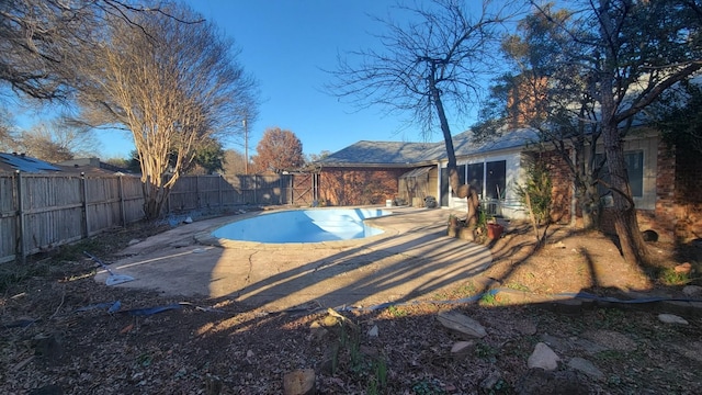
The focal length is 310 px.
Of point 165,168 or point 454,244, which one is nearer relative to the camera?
point 454,244

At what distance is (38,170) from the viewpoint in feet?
30.0

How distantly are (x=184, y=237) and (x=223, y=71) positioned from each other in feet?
21.6

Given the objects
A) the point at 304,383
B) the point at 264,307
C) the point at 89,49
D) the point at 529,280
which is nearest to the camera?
the point at 304,383

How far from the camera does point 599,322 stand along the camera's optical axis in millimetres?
3547

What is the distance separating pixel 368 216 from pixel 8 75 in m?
12.4

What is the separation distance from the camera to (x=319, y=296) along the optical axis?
4.09 meters

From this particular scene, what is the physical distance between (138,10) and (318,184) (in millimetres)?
16314

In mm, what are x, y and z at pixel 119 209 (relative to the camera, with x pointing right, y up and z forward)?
(-7480, -371, 9984)

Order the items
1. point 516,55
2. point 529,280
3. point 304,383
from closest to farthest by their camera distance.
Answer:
point 304,383 → point 529,280 → point 516,55

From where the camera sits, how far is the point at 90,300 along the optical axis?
3967 mm

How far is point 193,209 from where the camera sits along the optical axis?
15484 mm

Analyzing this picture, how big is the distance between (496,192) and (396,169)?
28.1 feet

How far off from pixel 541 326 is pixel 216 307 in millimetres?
3708

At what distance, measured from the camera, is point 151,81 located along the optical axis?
32.9 feet

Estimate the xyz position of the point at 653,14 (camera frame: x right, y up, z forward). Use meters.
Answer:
(4.28, 2.59, 4.39)

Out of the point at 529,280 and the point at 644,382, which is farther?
the point at 529,280

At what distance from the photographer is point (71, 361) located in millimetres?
2703

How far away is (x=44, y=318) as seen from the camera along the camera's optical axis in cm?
344

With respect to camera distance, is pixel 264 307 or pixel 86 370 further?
pixel 264 307

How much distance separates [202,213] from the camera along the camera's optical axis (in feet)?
48.0

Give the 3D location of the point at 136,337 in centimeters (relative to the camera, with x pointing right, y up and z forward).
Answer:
(-212, -138, 306)

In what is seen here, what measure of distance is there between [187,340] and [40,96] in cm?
962
